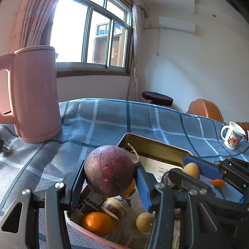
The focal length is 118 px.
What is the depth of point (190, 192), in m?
0.061
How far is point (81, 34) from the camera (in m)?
1.039
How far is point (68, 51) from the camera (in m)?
1.027
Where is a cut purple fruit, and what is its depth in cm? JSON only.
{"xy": [115, 206], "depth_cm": 11.7}
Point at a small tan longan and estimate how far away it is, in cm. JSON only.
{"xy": [145, 221], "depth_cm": 10.6}
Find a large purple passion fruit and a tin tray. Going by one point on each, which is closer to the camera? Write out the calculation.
Large purple passion fruit: pixel (107, 172), depth ≈ 9.0 cm
Tin tray: pixel (155, 150), depth ≈ 23.6 cm
Comparison: 9.0 < 23.6
Closer: large purple passion fruit
